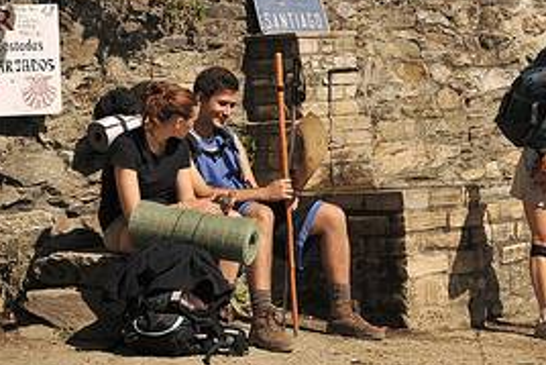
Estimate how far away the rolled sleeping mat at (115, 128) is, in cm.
835.2
